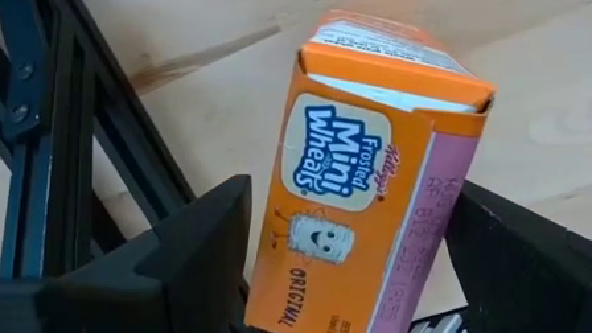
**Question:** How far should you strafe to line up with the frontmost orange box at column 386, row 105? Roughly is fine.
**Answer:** 6 mm to the right

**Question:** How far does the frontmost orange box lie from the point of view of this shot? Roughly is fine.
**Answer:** 92 mm

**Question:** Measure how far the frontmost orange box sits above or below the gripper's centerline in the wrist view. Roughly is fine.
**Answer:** 27 mm up

